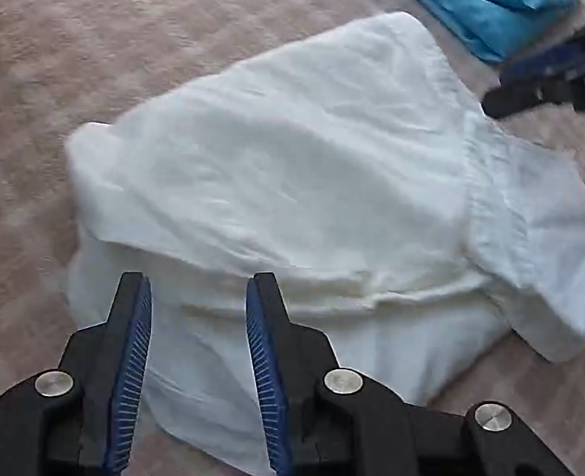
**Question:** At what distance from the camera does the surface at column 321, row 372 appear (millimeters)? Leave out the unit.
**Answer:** 89

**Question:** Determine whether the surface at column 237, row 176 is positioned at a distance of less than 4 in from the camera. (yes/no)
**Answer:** No.

